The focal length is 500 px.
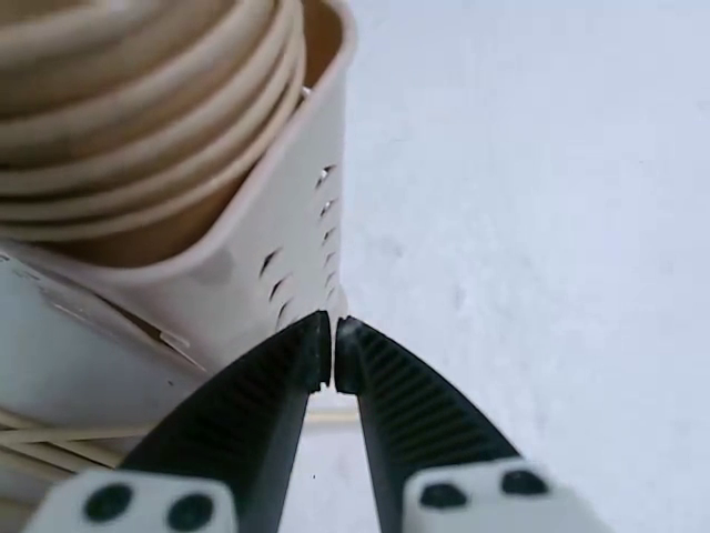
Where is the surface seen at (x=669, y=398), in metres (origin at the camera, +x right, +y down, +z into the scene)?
(0.137, 0.059, 0.227)

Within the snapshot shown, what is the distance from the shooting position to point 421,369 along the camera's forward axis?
114 millimetres

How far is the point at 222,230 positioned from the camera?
0.080 m

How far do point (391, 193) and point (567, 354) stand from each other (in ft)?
0.393

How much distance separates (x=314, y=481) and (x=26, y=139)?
0.594 feet

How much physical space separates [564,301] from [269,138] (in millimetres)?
200

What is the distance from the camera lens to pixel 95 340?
0.765ft

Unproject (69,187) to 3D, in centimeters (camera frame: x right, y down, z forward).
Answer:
(-4.1, -1.1, 7.0)

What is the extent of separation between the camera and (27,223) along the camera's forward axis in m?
0.077

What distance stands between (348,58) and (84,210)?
2.15 inches

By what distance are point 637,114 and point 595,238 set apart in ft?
0.306

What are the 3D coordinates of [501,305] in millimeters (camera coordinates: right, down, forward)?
(66, 19, 245)

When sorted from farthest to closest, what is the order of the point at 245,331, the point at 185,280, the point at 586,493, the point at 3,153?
the point at 586,493, the point at 245,331, the point at 185,280, the point at 3,153

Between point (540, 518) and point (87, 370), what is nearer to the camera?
point (540, 518)

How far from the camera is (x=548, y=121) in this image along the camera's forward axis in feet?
0.966

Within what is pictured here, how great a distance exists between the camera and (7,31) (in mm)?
51

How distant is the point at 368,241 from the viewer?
0.848 ft

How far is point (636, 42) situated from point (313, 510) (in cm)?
33.4

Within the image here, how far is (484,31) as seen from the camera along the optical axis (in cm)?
32.5

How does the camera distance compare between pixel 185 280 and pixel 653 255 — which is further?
pixel 653 255

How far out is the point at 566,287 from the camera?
0.249m

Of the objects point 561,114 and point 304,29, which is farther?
point 561,114

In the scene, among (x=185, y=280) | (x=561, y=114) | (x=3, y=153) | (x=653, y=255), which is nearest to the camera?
(x=3, y=153)
